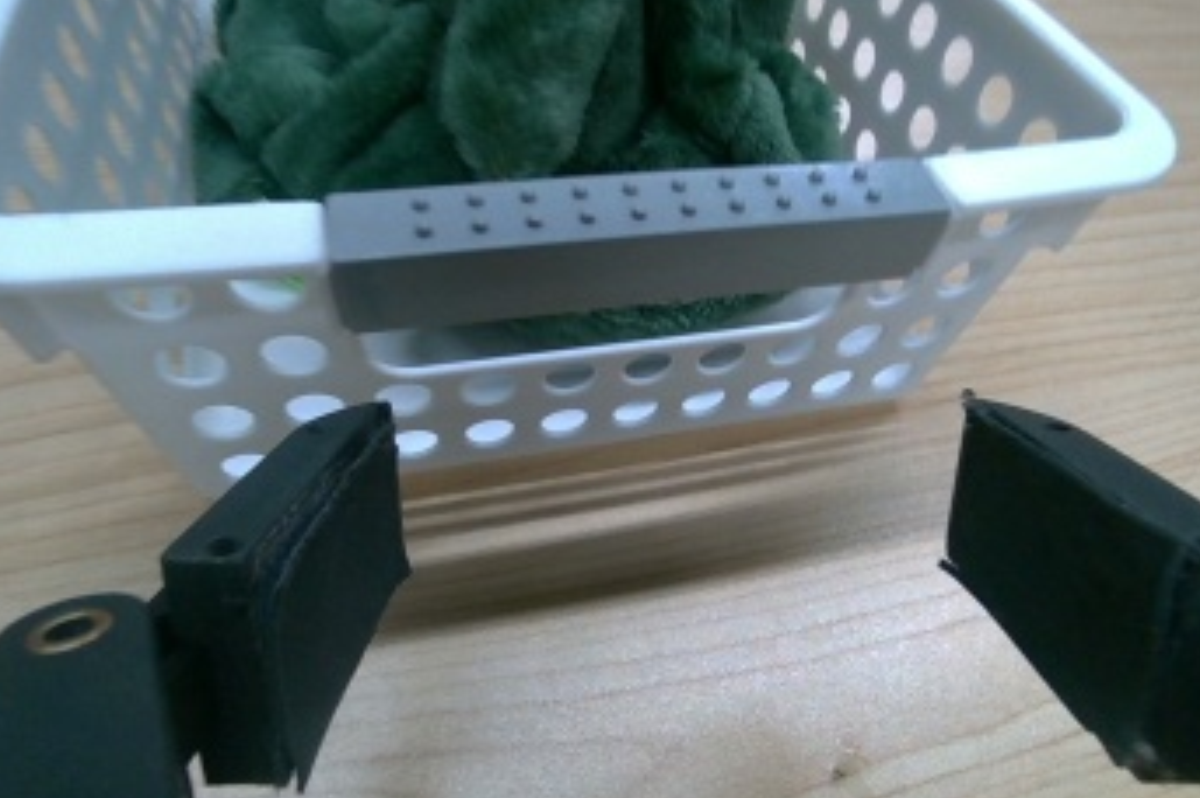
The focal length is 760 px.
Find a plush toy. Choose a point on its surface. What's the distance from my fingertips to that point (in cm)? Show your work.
Where the fingertips would meet: pixel (663, 453), depth: about 11.4 cm
Plush toy: pixel (383, 85), depth: about 14.8 cm
Ahead = object depth - fingertip depth = 14.8 - 11.4 = 3.4 cm
Right of the fingertips: about -5.2 cm
Down from the fingertips: about -7.0 cm
Distance = sqrt(ahead^2 + right^2 + down^2) = sqrt(3.4^2 + (-5.2)^2 + (-7.0)^2) = 9.4 cm
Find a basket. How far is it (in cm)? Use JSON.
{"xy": [250, 316], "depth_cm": 10.1}
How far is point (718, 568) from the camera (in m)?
0.148
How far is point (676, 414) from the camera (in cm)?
15.3
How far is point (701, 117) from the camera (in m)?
0.151
